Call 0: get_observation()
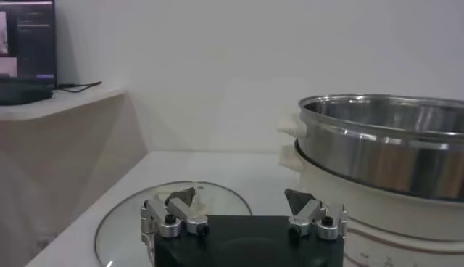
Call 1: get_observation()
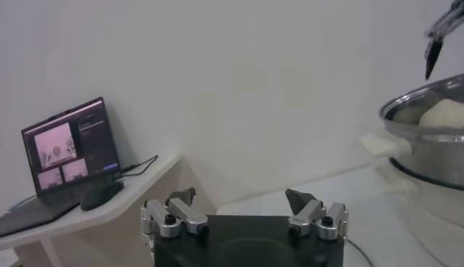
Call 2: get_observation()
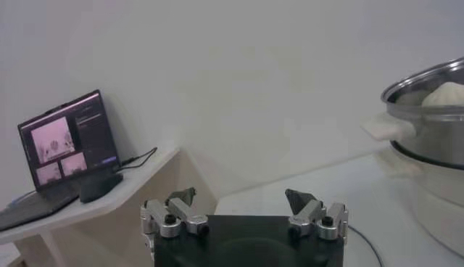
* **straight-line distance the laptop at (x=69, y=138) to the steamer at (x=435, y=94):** 37.5 inches.
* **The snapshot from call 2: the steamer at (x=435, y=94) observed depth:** 15.0 inches.
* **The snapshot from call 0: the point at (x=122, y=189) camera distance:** 23.3 inches.
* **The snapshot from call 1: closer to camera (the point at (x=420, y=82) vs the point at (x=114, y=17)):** The point at (x=420, y=82).
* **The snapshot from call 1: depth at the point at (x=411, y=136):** 11.6 inches.
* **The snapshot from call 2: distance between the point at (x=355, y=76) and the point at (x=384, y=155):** 12.7 inches.
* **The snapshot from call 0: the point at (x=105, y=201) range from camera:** 21.7 inches.
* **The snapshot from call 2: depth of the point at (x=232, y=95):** 27.2 inches.
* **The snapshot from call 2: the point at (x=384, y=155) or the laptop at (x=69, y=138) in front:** The point at (x=384, y=155).
